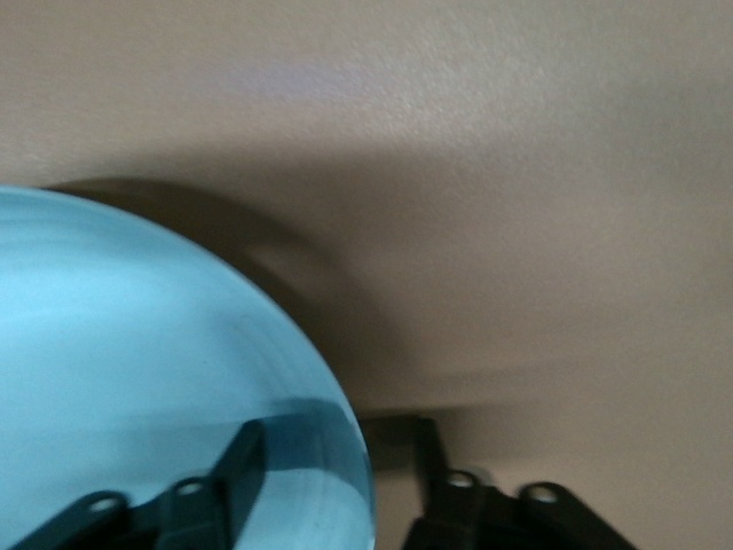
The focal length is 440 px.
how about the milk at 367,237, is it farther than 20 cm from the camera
I can't see the milk here.
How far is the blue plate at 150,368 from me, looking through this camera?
Depth: 14.7 cm.
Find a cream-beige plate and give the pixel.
This image doesn't seem to have a cream-beige plate in it.
